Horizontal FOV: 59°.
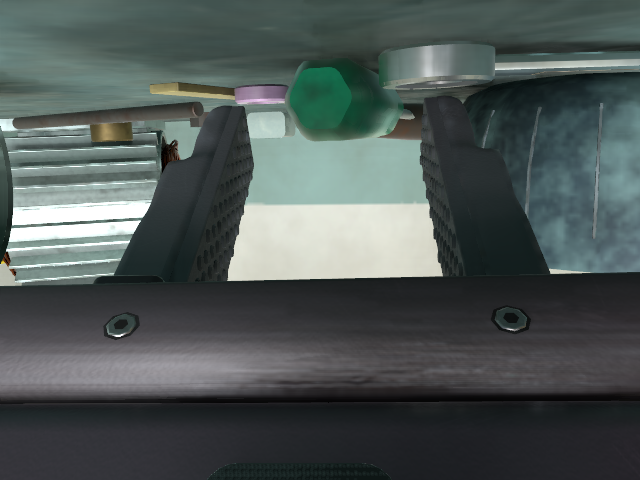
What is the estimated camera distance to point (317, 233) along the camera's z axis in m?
2.173

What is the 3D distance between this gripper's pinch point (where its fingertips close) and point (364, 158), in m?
1.942

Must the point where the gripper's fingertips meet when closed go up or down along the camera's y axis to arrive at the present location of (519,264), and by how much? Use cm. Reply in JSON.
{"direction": "down", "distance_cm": 3.5}

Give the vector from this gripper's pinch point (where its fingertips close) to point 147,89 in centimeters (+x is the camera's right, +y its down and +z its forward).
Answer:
(-6.8, -2.5, 4.8)

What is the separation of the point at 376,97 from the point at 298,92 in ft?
0.076

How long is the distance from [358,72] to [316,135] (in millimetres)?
19

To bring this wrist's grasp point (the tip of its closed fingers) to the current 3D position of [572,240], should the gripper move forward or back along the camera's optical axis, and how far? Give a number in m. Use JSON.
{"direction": "forward", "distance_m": 0.040}

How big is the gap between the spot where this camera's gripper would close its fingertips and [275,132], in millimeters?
293

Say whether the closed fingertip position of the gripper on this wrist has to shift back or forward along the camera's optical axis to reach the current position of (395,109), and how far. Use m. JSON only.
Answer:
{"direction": "forward", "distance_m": 0.027}

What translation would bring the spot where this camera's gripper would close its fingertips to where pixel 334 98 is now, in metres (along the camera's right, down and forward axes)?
(-0.001, -0.005, -0.021)

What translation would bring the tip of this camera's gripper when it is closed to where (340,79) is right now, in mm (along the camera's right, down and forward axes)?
(1, -9, -22)

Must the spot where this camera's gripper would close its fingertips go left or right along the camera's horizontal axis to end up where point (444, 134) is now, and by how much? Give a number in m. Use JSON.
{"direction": "right", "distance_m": 0.026}

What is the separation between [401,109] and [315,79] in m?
0.076

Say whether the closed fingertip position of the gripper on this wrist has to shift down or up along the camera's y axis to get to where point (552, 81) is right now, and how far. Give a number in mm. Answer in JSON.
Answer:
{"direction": "up", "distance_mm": 30}

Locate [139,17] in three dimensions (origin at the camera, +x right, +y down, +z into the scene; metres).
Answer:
(-0.028, -0.034, 0.087)

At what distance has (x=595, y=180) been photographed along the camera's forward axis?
19.5 centimetres

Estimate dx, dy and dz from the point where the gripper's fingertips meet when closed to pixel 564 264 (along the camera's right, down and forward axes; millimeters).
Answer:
(84, 39, 42)

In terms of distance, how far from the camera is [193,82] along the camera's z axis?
19.0 cm

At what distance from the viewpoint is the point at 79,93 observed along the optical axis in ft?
0.706

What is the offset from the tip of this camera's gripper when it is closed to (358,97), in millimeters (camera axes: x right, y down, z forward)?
(5, -5, -21)
